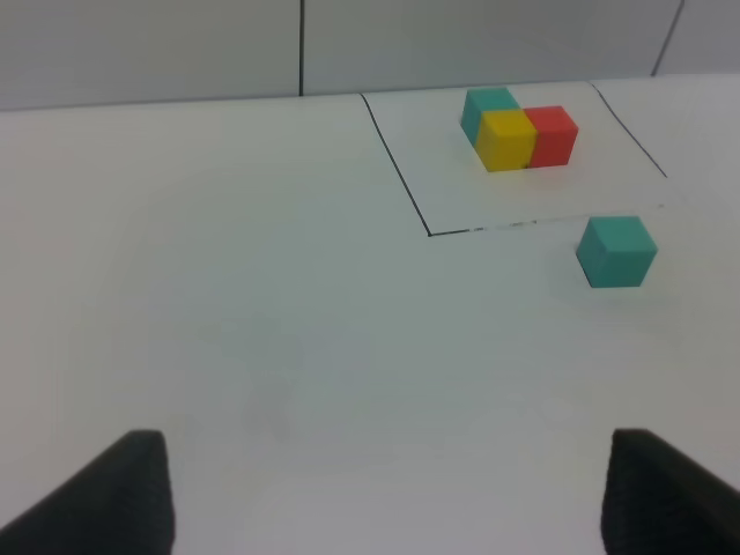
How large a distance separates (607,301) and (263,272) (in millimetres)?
251

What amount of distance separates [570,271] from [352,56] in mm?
304

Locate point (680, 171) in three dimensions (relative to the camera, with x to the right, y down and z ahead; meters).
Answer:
(0.278, -0.092, 0.634)

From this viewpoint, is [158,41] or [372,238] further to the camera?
[158,41]

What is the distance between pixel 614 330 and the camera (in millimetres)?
493

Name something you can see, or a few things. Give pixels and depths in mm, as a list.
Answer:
- teal cube (615,250): 499 mm

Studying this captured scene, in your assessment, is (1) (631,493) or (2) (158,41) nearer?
(1) (631,493)

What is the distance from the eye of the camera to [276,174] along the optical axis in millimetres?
600

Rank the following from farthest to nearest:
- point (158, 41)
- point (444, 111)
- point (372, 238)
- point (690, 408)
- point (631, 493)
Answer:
point (444, 111)
point (158, 41)
point (372, 238)
point (690, 408)
point (631, 493)

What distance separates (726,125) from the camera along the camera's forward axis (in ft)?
2.282

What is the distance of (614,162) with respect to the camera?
638 mm

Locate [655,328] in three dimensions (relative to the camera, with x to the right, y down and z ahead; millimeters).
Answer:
(200, 38, 496)

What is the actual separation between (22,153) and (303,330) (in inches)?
12.27

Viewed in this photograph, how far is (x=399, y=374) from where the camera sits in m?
0.455

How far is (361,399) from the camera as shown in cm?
44.0

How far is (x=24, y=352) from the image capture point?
45.3 cm

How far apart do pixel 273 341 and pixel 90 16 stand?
34.1 centimetres

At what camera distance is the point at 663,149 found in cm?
65.8
